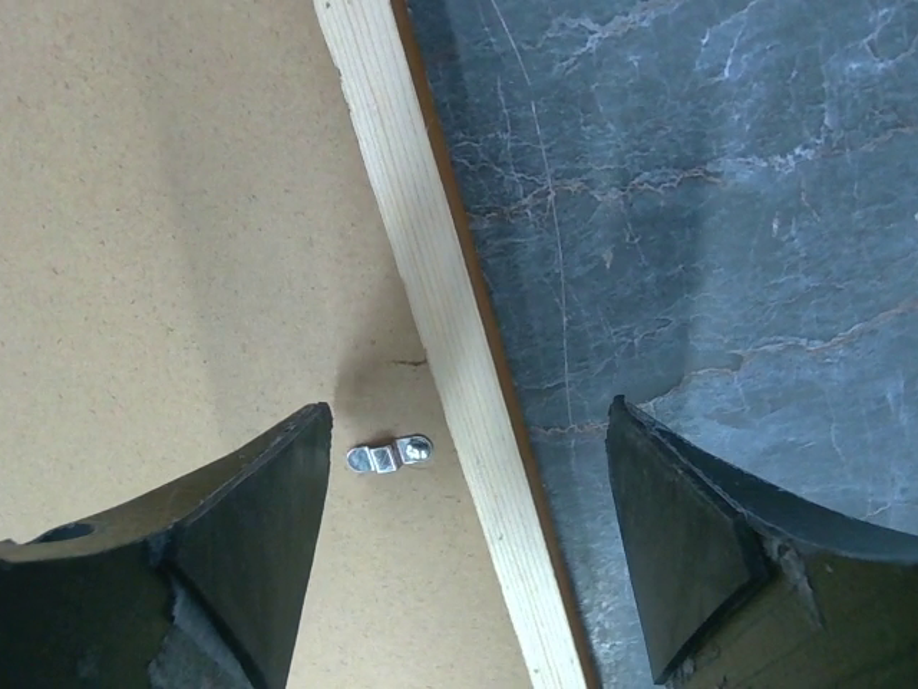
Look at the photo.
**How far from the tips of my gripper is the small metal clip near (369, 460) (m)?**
0.035 meters

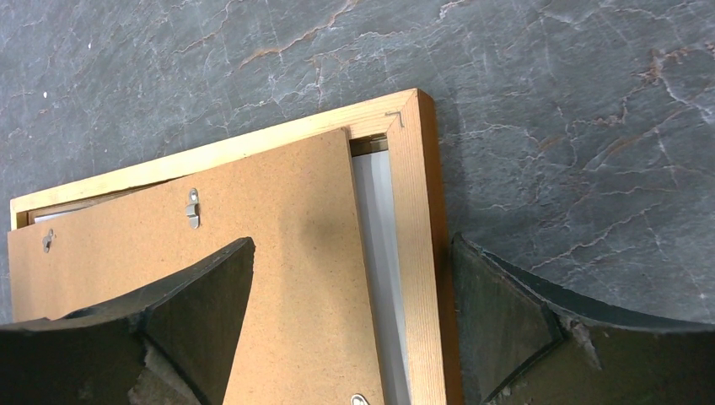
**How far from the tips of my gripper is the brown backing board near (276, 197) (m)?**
0.056 meters

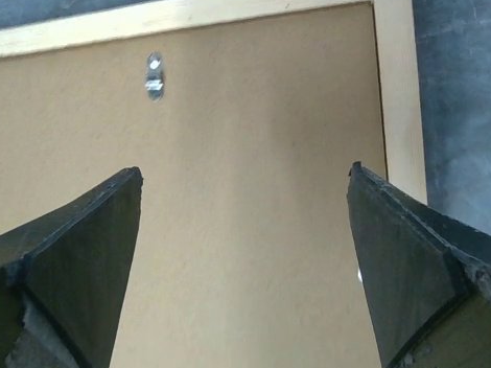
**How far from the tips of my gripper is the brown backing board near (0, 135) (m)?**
0.189 meters

